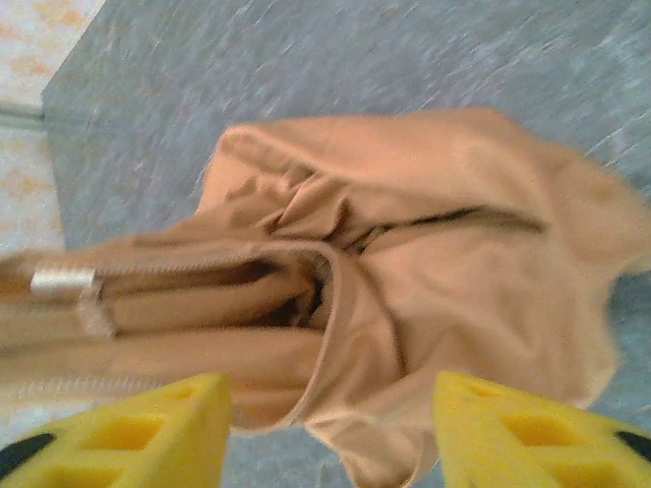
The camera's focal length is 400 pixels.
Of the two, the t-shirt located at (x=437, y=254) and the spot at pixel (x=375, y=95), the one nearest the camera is the t-shirt located at (x=437, y=254).
